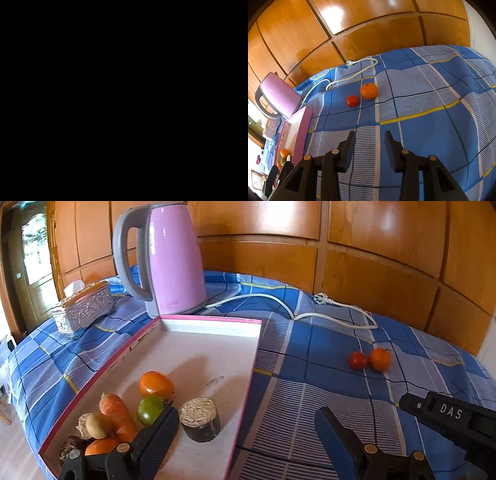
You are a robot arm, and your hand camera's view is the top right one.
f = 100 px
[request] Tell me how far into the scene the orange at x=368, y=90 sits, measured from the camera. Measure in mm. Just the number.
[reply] 199
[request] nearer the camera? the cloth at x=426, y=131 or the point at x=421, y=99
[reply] cloth at x=426, y=131
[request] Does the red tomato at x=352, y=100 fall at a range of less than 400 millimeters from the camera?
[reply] yes
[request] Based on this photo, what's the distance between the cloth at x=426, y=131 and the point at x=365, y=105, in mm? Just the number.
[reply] 135
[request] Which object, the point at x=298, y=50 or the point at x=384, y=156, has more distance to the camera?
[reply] point at x=298, y=50
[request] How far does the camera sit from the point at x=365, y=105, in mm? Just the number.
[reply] 211
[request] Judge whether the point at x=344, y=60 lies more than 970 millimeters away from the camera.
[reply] no
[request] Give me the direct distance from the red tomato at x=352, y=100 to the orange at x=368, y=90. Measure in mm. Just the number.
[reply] 44
